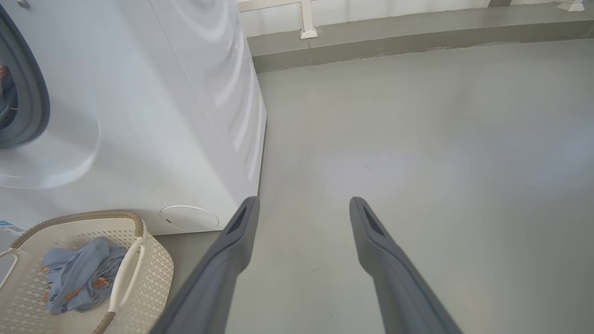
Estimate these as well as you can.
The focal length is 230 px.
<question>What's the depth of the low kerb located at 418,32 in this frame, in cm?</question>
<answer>84.7 centimetres</answer>
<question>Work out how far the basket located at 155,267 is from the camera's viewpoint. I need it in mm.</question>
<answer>377 millimetres</answer>
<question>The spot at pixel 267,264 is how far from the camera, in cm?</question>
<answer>41.7 centimetres</answer>
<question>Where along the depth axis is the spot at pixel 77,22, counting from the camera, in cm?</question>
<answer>18.4 centimetres</answer>
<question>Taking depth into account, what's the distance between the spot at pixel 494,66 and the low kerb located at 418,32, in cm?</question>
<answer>28.6 centimetres</answer>
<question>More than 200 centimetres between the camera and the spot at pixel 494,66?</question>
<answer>no</answer>
